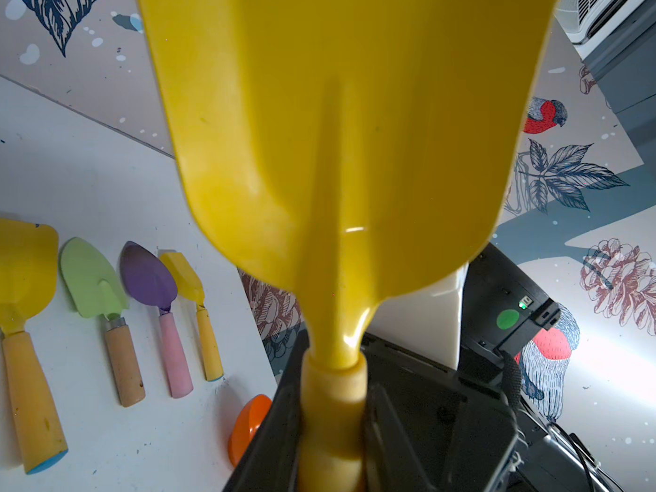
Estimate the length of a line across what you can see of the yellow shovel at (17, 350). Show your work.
Real size ≈ 18.7 cm
Endpoints: (11, 220), (22, 457)
Size in the image = √((22 − 11)² + (457 − 220)²) = 237 px
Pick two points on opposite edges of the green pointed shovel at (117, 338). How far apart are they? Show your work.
Real size ≈ 19.0 cm
Endpoints: (73, 237), (143, 397)
Size in the image = √((143 − 73)² + (397 − 237)²) = 175 px
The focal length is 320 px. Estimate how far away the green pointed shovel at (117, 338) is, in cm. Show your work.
Depth = focal length × real size ÷ size in the image = 320 × 19.0 ÷ 175 = 34.7 cm
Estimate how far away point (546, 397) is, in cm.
69.5
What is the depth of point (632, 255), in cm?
68.4
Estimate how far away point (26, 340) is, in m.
0.27
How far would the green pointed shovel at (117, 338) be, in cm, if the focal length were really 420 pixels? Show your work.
Depth = focal length × real size ÷ size in the image = 420 × 19.0 ÷ 175 = 45.6 cm
